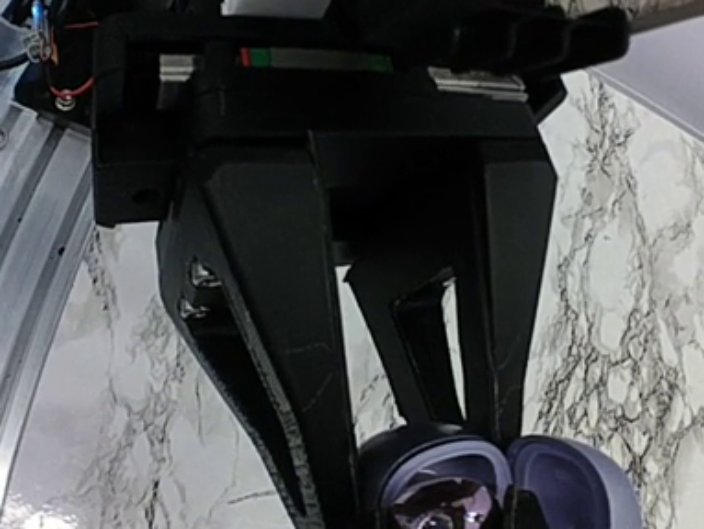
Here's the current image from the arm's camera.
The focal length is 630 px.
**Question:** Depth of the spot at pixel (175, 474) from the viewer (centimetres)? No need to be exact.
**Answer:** It's about 30 cm away.

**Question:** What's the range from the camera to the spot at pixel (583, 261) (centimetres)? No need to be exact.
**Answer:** It's 45 cm away.

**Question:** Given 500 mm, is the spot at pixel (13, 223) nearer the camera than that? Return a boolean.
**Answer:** true

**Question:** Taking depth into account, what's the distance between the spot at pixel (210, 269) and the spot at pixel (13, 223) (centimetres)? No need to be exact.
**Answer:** Around 26 cm, point to point.

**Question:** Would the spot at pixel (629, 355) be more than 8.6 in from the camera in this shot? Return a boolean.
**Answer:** true

